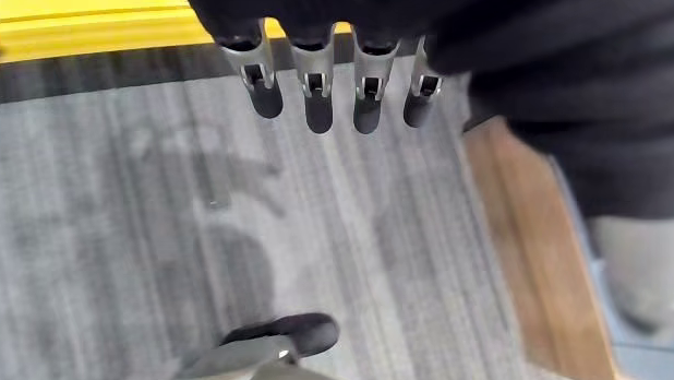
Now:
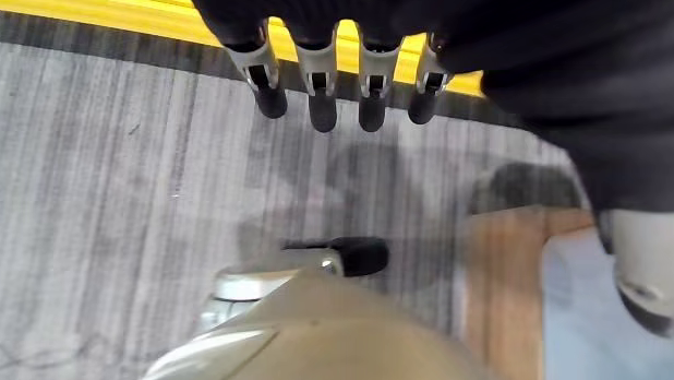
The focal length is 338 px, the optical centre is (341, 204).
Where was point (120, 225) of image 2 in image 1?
[175, 245]
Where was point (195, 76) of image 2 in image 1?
[183, 85]
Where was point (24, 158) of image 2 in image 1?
[47, 219]
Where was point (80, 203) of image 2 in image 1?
[127, 240]
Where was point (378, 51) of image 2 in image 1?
on the gripper
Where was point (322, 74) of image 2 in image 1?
on the gripper
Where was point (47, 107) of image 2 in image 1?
[46, 161]
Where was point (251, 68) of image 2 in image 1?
on the gripper
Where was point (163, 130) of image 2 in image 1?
[173, 146]
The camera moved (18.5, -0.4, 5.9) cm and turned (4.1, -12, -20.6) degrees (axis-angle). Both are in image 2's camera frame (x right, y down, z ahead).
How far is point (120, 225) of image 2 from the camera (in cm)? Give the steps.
Match in image 1: (175, 245)
Lens distortion: small
Without the rotation = (175, 245) rotated by (-4.1, 12, 20.6) degrees = (246, 220)
Shift in x = 246 - 120 = 126 px
Pixels from centre = 246 - 341 = -95 px
Depth = (focal length * move right - pixels from centre * move ahead) / shift = (338 * 18.5 - (-95) * 5.9) / 126 = (6253 - (-560.5)) / 126 = 6813.5 / 126 = 54.1 cm
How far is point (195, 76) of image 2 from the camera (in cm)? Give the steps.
Match in image 1: (183, 85)
Lens distortion: small
Without the rotation = (183, 85) rotated by (-4.1, 12, 20.6) degrees = (306, 85)
Shift in x = 306 - 195 = 111 px
Pixels from centre = 306 - 341 = -35 px
Depth = (focal length * move right - pixels from centre * move ahead) / shift = (338 * 18.5 - (-35) * 5.9) / 111 = (6253 - (-206.5)) / 111 = 6459.5 / 111 = 58.2 cm
